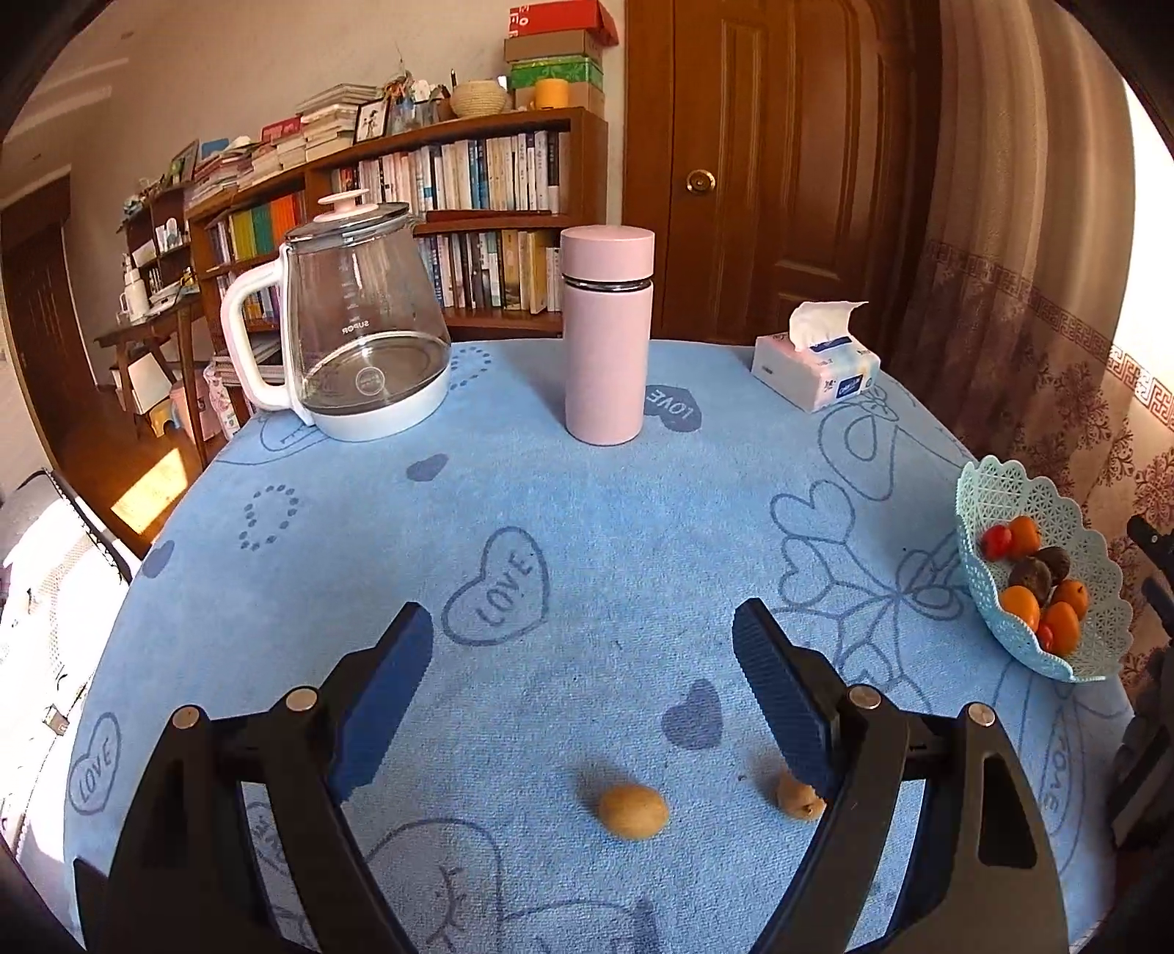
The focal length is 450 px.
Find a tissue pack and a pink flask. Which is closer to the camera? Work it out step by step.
Tissue pack: pixel (821, 372), depth ≈ 38.0 cm
Pink flask: pixel (605, 260), depth ≈ 26.4 cm
Comparison: 26.4 < 38.0
Answer: pink flask
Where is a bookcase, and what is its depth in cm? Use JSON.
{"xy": [585, 157], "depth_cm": 80.6}
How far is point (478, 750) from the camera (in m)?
0.18
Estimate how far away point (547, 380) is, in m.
0.43
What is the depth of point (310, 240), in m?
0.26
